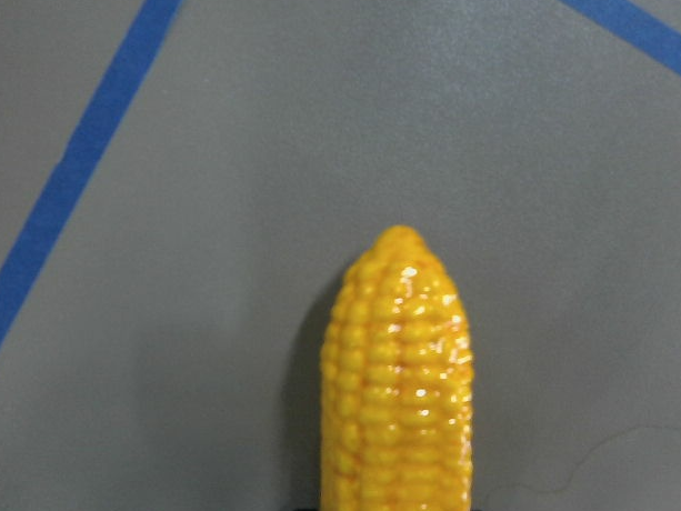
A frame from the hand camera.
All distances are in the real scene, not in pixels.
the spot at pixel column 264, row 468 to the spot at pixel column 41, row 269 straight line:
3 in
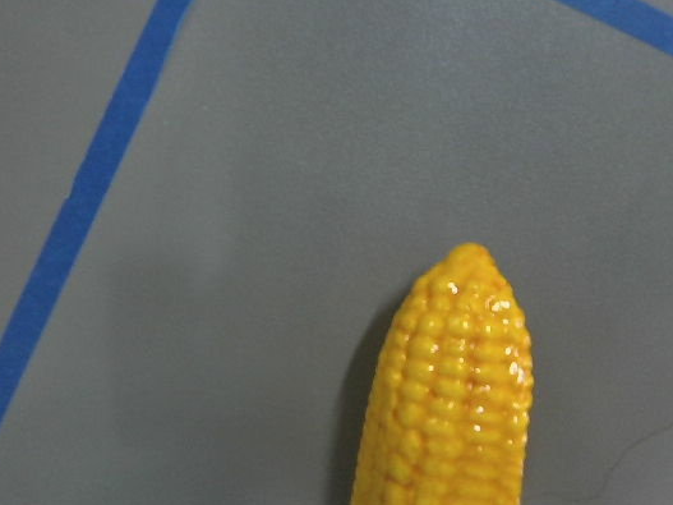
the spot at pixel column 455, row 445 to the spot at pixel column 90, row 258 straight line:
4 in
